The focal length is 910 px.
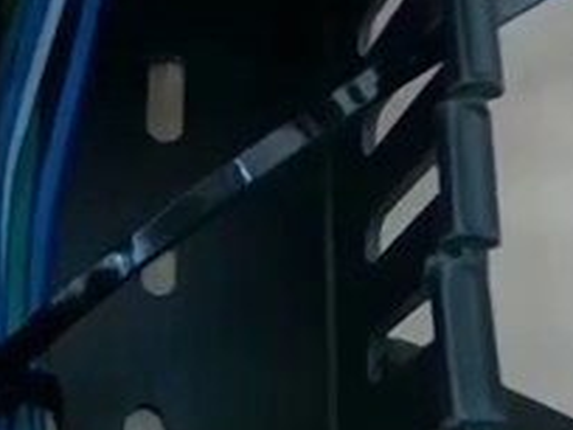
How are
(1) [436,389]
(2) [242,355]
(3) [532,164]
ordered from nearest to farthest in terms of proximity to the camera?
1. (1) [436,389]
2. (2) [242,355]
3. (3) [532,164]

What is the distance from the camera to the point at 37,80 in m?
0.092

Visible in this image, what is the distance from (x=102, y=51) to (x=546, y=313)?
0.066 meters

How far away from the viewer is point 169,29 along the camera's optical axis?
121 millimetres

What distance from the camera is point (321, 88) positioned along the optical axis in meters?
0.123

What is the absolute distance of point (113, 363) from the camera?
0.103 meters

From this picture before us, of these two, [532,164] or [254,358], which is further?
[532,164]

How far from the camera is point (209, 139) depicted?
0.117 metres

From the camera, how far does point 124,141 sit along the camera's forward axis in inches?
4.49

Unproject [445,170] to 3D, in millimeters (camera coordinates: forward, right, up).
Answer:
(84, 13, 4)

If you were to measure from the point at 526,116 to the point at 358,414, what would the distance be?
5.4 centimetres

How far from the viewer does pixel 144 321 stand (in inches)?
4.18

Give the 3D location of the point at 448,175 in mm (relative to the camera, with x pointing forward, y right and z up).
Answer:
(83, 13, 3)

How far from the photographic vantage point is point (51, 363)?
10.2 cm

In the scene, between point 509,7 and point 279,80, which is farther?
point 509,7

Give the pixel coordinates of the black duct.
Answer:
[279, 203]

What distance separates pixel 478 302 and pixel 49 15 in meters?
0.051

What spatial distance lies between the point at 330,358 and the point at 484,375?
0.035 meters
